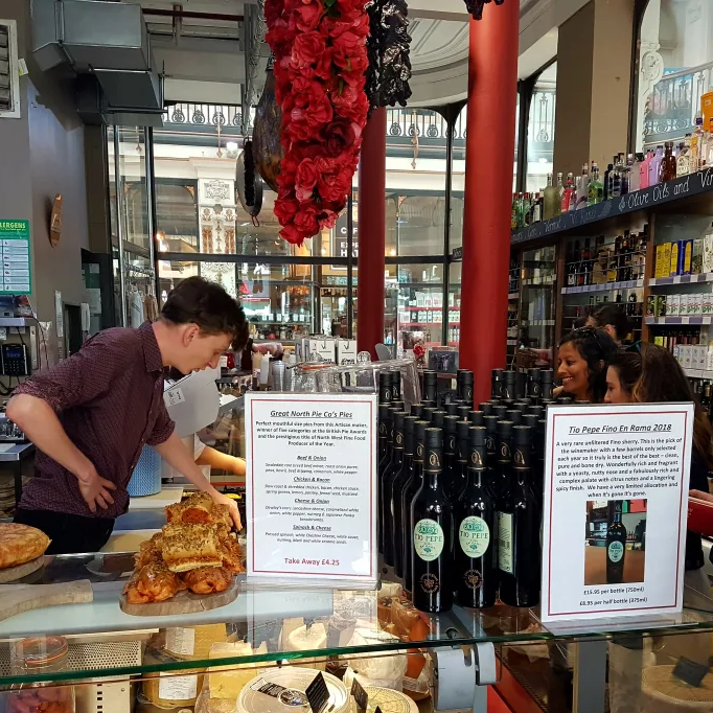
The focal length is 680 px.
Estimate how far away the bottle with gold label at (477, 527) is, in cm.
115.8
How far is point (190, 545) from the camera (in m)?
1.242
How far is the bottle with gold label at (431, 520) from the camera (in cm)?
116.3
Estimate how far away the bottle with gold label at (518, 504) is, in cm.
116.0
